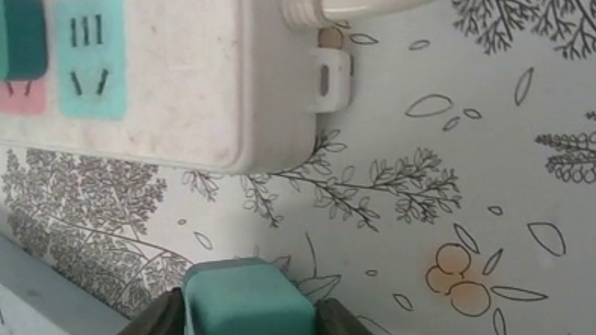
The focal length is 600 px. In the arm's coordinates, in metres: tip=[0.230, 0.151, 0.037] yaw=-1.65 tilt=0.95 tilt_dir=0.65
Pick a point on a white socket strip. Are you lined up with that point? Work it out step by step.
White socket strip: pixel (193, 24)
Where the gripper would land, going straight down: (249, 309)
Offset right in the picture ~ -0.012 m
Offset up in the picture ~ 0.068 m
Picture right, in the arm's axes = (cos(yaw), sin(yaw)) = (cos(-1.65), sin(-1.65)) = (-0.079, -0.997)
Picture up, in the arm's axes = (-sin(yaw), cos(yaw)) = (0.997, -0.079)
Move = offset right * picture right + offset up * picture up = -0.012 * (-0.079, -0.997) + 0.068 * (0.997, -0.079) = (0.069, 0.007) m
Goal = tip + move = (0.230, 0.151) + (0.069, 0.007) = (0.299, 0.158) m
Distance to move = sqrt(0.069**2 + 0.007**2) = 0.069 m
Lined up (within 0.02 m)? 0.069 >= 0.02, so no
